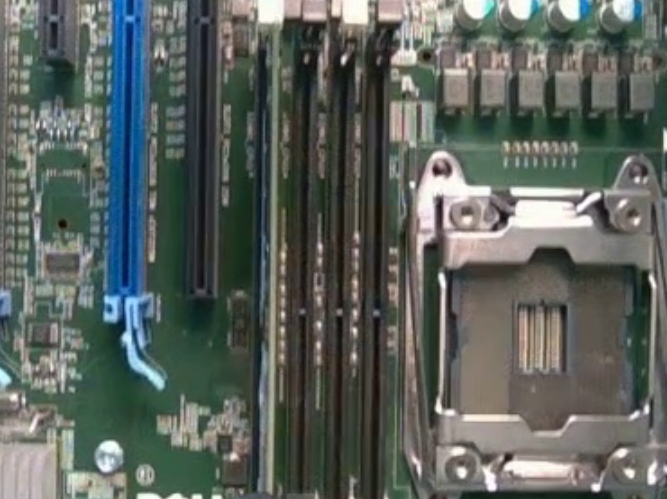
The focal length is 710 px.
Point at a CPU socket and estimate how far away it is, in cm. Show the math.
Position in the image: (530, 292)
Opposite edges: (539, 490), (541, 189)
Size in the image = √((541 − 539)² + (490 − 189)²) = 301 px
True size ≈ 8.4 cm
Distance = focal length × true size / size in the image = 710 × 8.4 / 301 = 19.8 cm
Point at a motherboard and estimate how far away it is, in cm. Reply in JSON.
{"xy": [199, 175], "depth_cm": 19.7}
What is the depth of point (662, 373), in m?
0.20
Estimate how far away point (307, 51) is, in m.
0.20
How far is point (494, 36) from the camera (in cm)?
20.3
